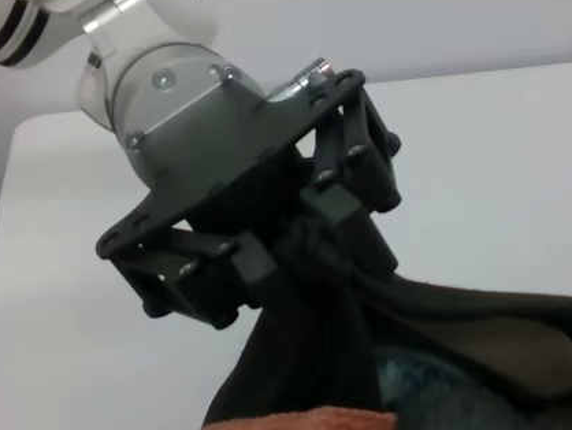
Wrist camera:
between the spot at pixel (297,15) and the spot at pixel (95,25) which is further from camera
The spot at pixel (297,15).

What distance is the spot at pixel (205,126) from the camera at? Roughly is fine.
10 in.

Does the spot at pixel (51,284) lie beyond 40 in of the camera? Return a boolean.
False

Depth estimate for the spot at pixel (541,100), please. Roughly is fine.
32 in.

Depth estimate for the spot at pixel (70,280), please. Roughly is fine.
25 in.

